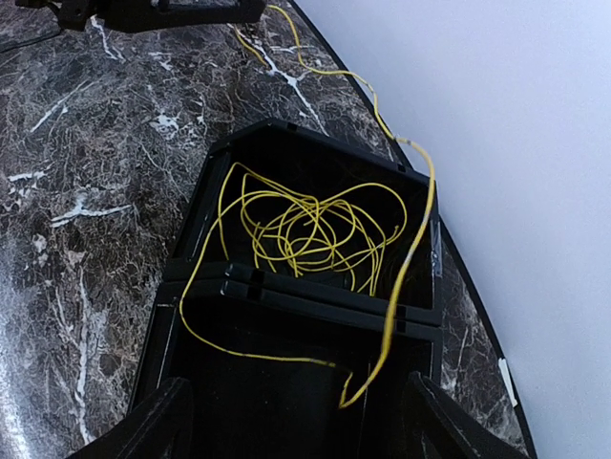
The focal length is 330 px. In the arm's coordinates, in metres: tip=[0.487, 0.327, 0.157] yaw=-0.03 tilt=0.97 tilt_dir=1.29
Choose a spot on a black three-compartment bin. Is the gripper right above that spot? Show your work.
Black three-compartment bin: at (260, 408)
Going straight down, the gripper lands at: (233, 390)
Error right in the picture ~ 0.019 m
Error up in the picture ~ -0.012 m
Picture right, in the arm's axes = (cos(yaw), sin(yaw)) = (cos(-0.03), sin(-0.03)) = (1.000, -0.030)
Picture up, in the arm's axes = (-sin(yaw), cos(yaw)) = (0.030, 1.000)
Move = error right * picture right + error up * picture up = 0.019 * (1.000, -0.030) + (-0.012) * (0.030, 1.000) = (0.019, -0.013) m
Goal = tip + move = (0.487, 0.327) + (0.019, -0.013) = (0.506, 0.314) m
Distance to move = sqrt(0.019**2 + (-0.013)**2) = 0.023 m
Lined up (within 0.02 m)? 0.023 >= 0.02, so no
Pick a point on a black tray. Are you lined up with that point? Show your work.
Black tray: at (310, 163)
Going straight down, the gripper lands at: (233, 390)
Error right in the picture ~ 0.039 m
Error up in the picture ~ 0.162 m
Picture right, in the arm's axes = (cos(yaw), sin(yaw)) = (cos(-0.03), sin(-0.03)) = (1.000, -0.030)
Picture up, in the arm's axes = (-sin(yaw), cos(yaw)) = (0.030, 1.000)
Move = error right * picture right + error up * picture up = 0.039 * (1.000, -0.030) + 0.162 * (0.030, 1.000) = (0.044, 0.161) m
Goal = tip + move = (0.487, 0.327) + (0.044, 0.161) = (0.531, 0.488) m
Distance to move = sqrt(0.044**2 + 0.161**2) = 0.167 m
Lined up (within 0.02 m)? 0.167 >= 0.02, so no
